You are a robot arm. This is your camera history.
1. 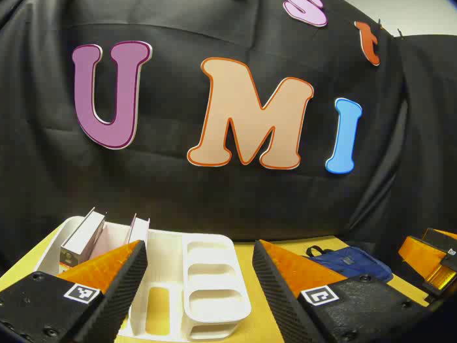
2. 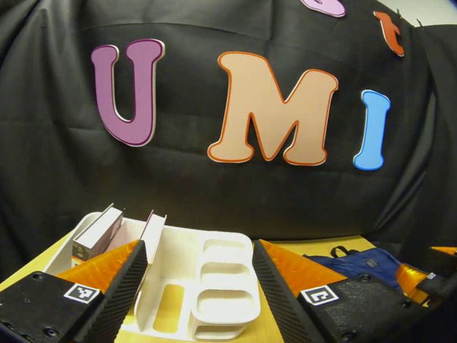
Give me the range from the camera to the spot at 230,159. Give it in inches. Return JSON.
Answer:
{"estimate_in": 20.9}
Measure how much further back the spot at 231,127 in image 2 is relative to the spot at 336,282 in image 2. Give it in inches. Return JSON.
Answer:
{"estimate_in": 16.5}
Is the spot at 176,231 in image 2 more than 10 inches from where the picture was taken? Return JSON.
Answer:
{"estimate": true}
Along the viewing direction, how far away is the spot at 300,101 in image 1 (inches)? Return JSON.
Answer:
{"estimate_in": 21.0}
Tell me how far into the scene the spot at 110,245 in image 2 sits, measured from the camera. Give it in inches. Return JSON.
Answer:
{"estimate_in": 13.2}
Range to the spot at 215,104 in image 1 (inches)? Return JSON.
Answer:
{"estimate_in": 19.1}
